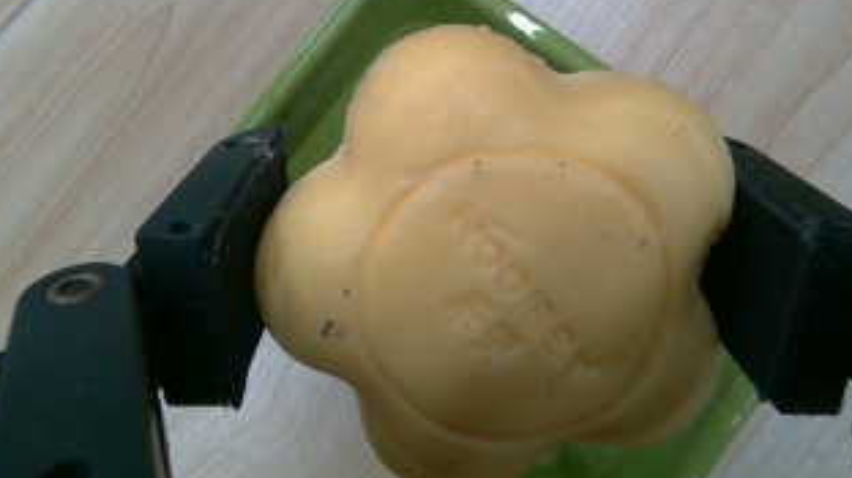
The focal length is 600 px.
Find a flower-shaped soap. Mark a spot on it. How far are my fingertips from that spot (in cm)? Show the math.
Where the fingertips would meet: pixel (468, 169), depth: about 11.2 cm
Flower-shaped soap: pixel (481, 252), depth: about 6.2 cm
Forward = object depth - fingertip depth = 6.2 - 11.2 = -5.0 cm
Right of the fingertips: about -0.3 cm
Down from the fingertips: about 0.8 cm
Distance = sqrt(forward^2 + right^2 + down^2) = sqrt((-5.0)^2 + (-0.3)^2 + 0.8^2) = 5.1 cm
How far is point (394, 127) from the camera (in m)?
0.07
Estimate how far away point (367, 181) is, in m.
0.07
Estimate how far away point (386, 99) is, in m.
0.07
